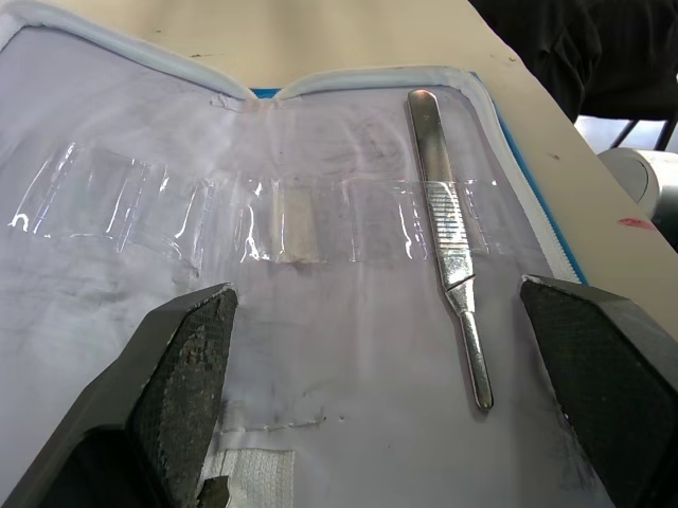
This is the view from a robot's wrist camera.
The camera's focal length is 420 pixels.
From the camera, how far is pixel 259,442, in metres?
0.080
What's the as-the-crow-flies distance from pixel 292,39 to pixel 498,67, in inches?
3.9
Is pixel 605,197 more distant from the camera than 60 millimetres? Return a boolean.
true
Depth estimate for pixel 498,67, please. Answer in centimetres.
18.8
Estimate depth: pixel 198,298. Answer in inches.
3.2
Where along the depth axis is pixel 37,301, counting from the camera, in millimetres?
90
